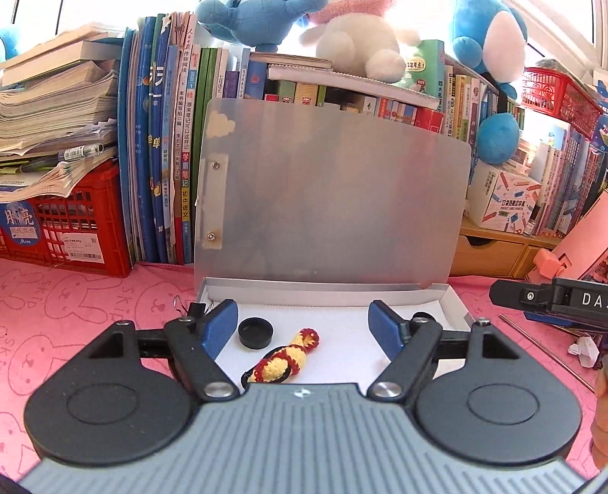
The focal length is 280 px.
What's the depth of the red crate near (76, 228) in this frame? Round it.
0.26 metres
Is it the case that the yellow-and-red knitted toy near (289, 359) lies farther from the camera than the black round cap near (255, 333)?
no
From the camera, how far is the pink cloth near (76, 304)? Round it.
0.24 metres
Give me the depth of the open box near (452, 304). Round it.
0.31 metres
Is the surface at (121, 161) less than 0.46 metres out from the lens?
yes
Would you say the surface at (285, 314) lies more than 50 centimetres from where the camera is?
no
